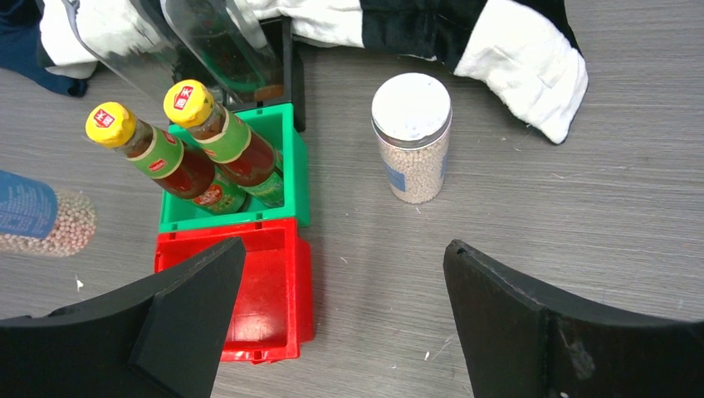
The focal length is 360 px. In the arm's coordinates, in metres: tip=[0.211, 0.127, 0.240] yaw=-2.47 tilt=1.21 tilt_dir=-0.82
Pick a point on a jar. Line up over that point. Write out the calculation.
Jar: at (412, 107)
Going straight down, the gripper lands at: (391, 294)
Offset right in the picture ≈ 0.034 m
Offset up in the picture ≈ 0.116 m
Picture right, in the arm's axes = (cos(yaw), sin(yaw)) = (cos(-2.47), sin(-2.47)) = (-0.783, -0.622)
Picture up, in the arm's axes = (-sin(yaw), cos(yaw)) = (0.622, -0.783)
Move = offset right * picture right + offset up * picture up = 0.034 * (-0.783, -0.622) + 0.116 * (0.622, -0.783) = (0.046, -0.112) m
New position = tip + move = (0.211, 0.127) + (0.046, -0.112) = (0.257, 0.015) m
Length of the move = sqrt(0.046^2 + (-0.112)^2) = 0.121 m
Lined up already (within 0.02 m)? 0.121 >= 0.02, so no
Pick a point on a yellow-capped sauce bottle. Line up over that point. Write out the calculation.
Yellow-capped sauce bottle: at (245, 155)
Going straight down, the gripper lands at: (391, 294)
Offset right in the picture ≈ -0.104 m
Offset up in the picture ≈ 0.103 m
Picture right, in the arm's axes = (cos(yaw), sin(yaw)) = (cos(-2.47), sin(-2.47)) = (-0.783, -0.622)
Picture up, in the arm's axes = (-sin(yaw), cos(yaw)) = (0.622, -0.783)
Move = offset right * picture right + offset up * picture up = -0.104 * (-0.783, -0.622) + 0.103 * (0.622, -0.783) = (0.145, -0.016) m
New position = tip + move = (0.211, 0.127) + (0.145, -0.016) = (0.356, 0.111) m
Length of the move = sqrt(0.145^2 + (-0.016)^2) = 0.146 m
Lined up already (within 0.02 m)? 0.146 >= 0.02, so no
